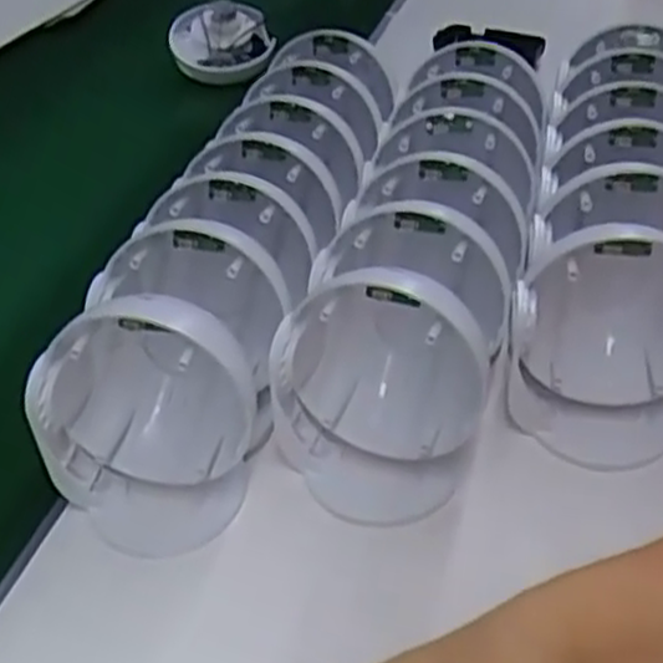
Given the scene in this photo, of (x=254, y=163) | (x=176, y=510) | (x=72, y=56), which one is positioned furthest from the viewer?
(x=72, y=56)

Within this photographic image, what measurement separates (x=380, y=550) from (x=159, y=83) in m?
0.877

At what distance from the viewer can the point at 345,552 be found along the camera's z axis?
0.487 m

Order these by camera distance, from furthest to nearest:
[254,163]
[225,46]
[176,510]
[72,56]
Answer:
1. [72,56]
2. [225,46]
3. [254,163]
4. [176,510]

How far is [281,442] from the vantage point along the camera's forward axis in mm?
507

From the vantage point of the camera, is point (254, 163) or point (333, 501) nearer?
point (333, 501)

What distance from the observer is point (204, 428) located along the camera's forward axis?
504mm

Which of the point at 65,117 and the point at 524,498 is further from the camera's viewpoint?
the point at 65,117

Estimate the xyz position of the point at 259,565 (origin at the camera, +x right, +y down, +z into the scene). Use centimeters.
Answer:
(-3.8, 12.4, 48.6)

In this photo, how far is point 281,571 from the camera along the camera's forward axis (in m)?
0.487

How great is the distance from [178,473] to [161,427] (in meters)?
0.028

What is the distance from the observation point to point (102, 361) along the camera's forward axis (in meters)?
0.497

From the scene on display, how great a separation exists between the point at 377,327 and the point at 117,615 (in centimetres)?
20.2

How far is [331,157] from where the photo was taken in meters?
0.587

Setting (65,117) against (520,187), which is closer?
(520,187)

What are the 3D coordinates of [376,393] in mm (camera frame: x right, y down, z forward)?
(25, 35, 519)

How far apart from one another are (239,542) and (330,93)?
31.5 cm

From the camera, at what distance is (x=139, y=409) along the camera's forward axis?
1.653 ft

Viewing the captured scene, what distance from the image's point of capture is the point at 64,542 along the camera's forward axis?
1.579 feet

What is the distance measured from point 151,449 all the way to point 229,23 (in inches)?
21.26

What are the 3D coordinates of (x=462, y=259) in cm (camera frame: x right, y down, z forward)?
(7.0, -3.9, 48.3)

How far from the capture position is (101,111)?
1.184 metres

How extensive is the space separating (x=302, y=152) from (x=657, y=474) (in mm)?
282
